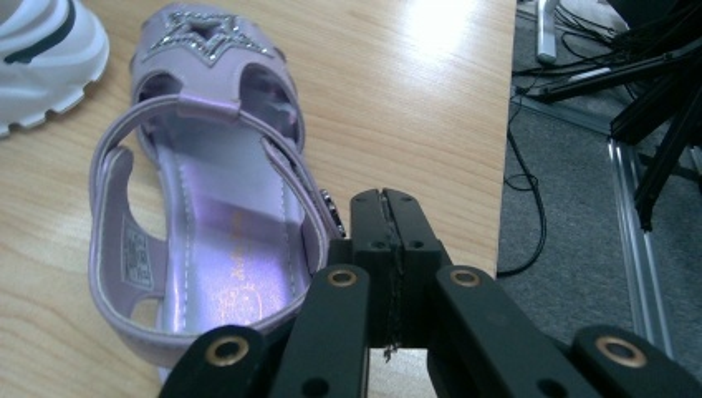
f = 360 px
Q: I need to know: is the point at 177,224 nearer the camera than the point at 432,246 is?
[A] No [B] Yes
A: A
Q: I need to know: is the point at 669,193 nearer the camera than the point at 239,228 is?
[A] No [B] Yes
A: A
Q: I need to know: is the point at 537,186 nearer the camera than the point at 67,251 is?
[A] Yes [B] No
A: B
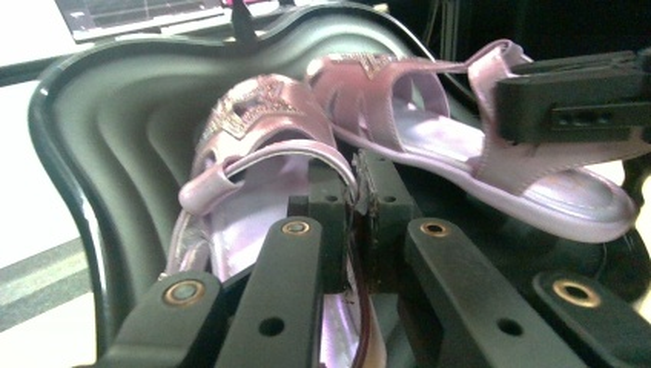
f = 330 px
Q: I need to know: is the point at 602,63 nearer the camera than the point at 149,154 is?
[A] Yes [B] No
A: A
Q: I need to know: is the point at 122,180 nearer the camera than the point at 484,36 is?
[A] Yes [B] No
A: A
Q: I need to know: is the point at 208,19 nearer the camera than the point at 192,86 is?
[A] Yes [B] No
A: B
